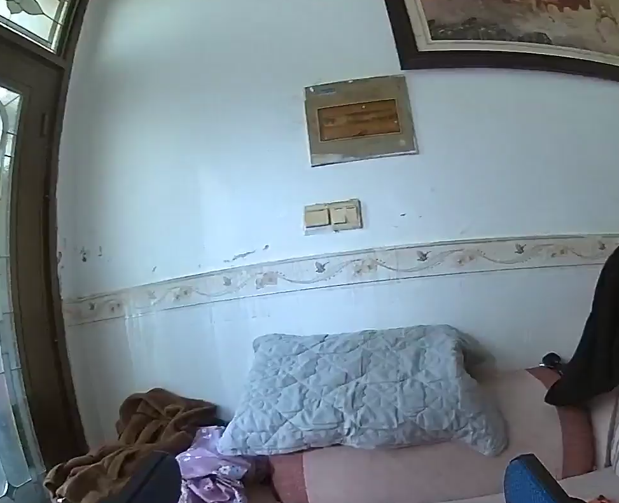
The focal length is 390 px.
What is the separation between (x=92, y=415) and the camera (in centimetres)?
126.3

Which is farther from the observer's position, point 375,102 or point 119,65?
point 119,65

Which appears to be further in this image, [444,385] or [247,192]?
[247,192]

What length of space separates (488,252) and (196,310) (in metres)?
0.933

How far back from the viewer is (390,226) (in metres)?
1.141

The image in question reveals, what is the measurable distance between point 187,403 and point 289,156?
2.812 feet

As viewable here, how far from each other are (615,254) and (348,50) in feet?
3.416

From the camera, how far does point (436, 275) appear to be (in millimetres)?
1093

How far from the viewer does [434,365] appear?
33.14 inches

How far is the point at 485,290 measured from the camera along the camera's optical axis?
105.7 cm

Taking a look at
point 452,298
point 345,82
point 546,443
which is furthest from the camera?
point 345,82

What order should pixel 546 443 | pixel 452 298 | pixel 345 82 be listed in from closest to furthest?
pixel 546 443, pixel 452 298, pixel 345 82

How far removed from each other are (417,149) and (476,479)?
93.4 cm

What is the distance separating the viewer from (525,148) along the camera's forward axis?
1080 mm

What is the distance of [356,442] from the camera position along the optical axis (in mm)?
754

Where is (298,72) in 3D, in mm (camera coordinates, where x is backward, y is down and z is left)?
(-1249, -622, 48)

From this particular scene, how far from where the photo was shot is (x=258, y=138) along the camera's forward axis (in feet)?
4.119

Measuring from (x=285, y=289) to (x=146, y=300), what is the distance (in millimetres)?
518

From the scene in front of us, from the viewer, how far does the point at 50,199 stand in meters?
1.278

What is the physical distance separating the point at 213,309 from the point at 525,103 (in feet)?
4.039

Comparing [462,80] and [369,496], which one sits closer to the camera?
[369,496]

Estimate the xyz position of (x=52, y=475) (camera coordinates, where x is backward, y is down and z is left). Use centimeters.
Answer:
(-80.0, 57.7, 76.0)

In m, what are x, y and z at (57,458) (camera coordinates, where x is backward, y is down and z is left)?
(-1.052, 0.676, 0.943)
